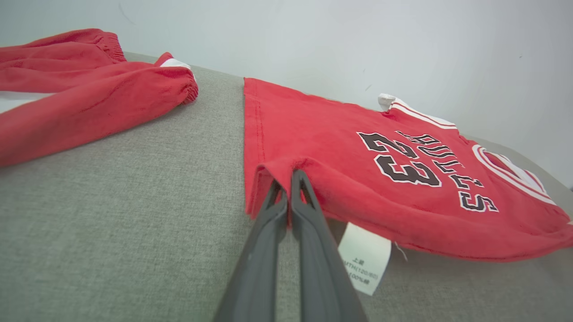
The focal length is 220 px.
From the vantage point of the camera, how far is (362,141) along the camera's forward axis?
0.843 feet

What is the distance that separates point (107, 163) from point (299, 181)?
13.7 centimetres

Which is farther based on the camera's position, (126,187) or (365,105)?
(365,105)

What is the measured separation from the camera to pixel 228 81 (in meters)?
0.306

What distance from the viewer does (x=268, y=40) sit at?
1.562 ft

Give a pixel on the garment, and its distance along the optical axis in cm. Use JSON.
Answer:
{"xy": [358, 147], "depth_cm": 24.0}

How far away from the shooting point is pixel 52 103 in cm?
12.8

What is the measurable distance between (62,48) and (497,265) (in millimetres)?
447

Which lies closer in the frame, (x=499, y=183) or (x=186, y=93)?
(x=186, y=93)

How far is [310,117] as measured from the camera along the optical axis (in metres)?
0.272

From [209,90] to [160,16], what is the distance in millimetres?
304

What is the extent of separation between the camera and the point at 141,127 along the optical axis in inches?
7.06

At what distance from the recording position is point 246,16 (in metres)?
0.445

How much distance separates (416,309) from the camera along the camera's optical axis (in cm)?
13.0

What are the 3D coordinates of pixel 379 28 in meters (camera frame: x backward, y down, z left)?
(-0.481, -0.280, -0.211)

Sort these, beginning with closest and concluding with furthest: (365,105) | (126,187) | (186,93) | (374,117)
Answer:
(126,187)
(186,93)
(374,117)
(365,105)

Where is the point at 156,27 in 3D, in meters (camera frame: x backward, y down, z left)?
(-0.440, -0.261, 0.266)

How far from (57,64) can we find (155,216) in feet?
0.628
